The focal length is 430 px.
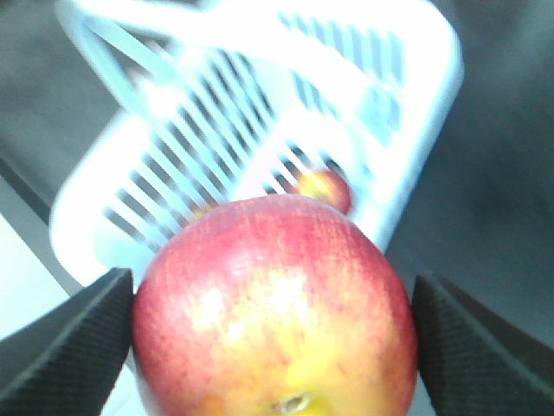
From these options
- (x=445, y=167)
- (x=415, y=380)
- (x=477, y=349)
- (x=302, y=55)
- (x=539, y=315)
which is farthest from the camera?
(x=445, y=167)

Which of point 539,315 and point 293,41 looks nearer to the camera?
point 293,41

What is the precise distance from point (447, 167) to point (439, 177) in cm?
1.3

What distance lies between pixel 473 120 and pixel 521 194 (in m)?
0.088

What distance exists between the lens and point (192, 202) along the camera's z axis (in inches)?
15.76

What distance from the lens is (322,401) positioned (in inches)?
3.77

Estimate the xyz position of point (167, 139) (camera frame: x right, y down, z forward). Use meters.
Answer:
(-0.089, -0.045, 0.348)

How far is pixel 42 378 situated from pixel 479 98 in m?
0.454

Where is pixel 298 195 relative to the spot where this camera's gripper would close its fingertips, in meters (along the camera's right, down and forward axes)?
(0.006, -0.030, 0.007)

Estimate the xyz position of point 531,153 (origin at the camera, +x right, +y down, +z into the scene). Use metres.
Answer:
(0.230, -0.037, 0.395)

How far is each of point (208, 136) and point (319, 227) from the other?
0.296 m

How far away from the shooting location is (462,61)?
461mm

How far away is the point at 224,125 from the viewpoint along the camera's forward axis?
404 millimetres

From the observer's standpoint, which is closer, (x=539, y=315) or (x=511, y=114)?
(x=539, y=315)

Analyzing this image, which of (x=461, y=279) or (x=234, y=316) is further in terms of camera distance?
(x=461, y=279)

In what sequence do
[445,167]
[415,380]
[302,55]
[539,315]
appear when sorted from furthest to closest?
[445,167]
[539,315]
[302,55]
[415,380]

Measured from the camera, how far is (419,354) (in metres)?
0.114

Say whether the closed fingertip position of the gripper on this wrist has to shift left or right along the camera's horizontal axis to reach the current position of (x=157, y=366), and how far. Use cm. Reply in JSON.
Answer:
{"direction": "left", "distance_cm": 2.8}

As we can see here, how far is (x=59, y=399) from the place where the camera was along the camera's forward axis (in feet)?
0.262

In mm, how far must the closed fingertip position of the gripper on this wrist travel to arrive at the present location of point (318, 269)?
24

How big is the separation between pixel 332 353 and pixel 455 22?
49.2 cm

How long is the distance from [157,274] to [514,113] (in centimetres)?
41.4

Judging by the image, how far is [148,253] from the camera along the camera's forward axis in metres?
0.364

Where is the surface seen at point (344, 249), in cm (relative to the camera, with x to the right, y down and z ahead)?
(1.7, 1.4, 10.8)

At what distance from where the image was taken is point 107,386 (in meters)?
0.103

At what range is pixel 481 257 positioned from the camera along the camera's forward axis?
0.361 meters

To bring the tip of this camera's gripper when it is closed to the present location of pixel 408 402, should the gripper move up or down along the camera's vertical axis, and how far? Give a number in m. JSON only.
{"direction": "down", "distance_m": 0.021}
